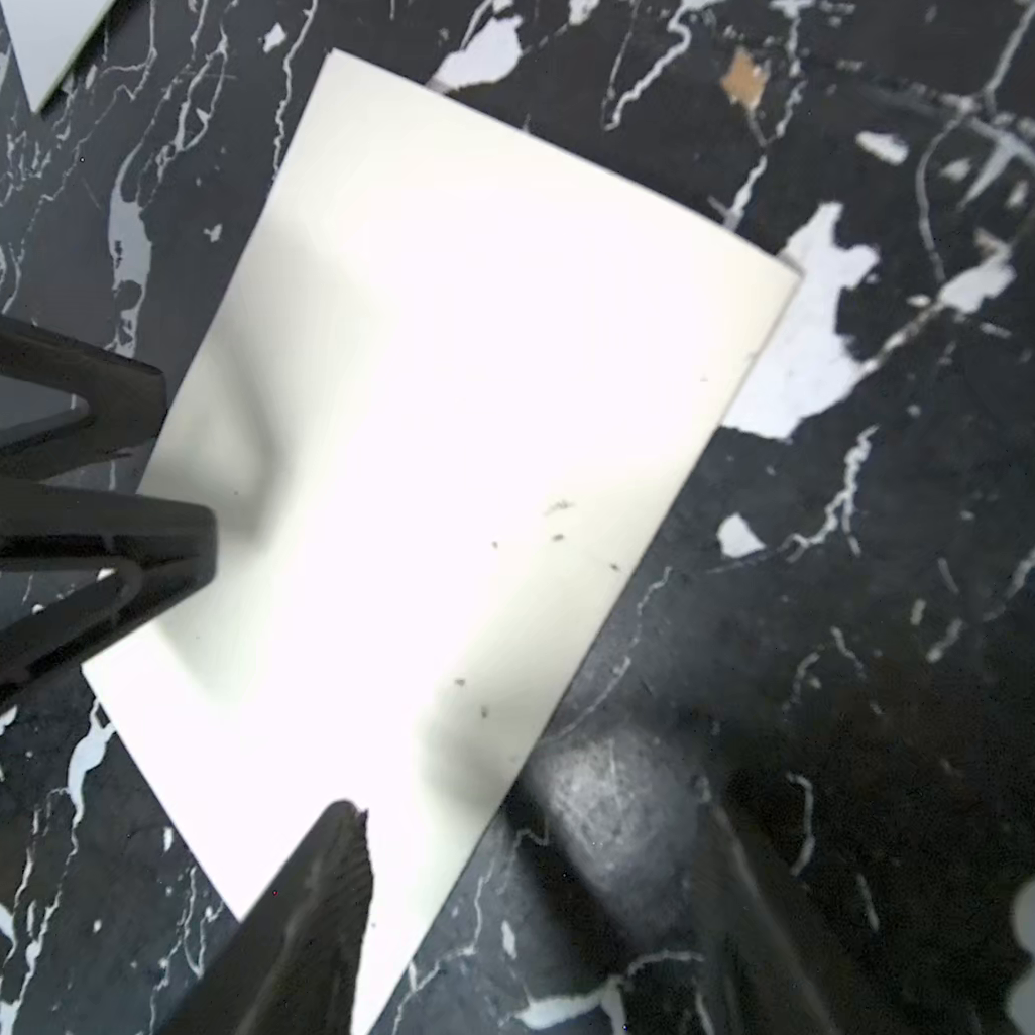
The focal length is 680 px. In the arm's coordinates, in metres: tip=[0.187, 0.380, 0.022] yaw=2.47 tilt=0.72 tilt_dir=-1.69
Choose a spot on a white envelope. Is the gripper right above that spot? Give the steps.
White envelope: at (485, 339)
Going straight down, the gripper lands at: (571, 802)
Error right in the image ≈ -0.015 m
Error up in the image ≈ 0.071 m
Image right, in the arm's axes = (cos(yaw), sin(yaw)) = (cos(2.47), sin(2.47)) = (-0.783, 0.622)
Image up, in the arm's axes = (-sin(yaw), cos(yaw)) = (-0.622, -0.783)
Move = error right × image right + error up × image up = -0.015 × (-0.783, 0.622) + 0.071 × (-0.622, -0.783) = (-0.032, -0.065) m
Goal = tip + move = (0.187, 0.380) + (-0.032, -0.065) = (0.155, 0.315) m
Length of the move = √((-0.032)² + (-0.065)²) = 0.072 m
Lined up (within 0.02 m)? 0.072 ≥ 0.02, so no
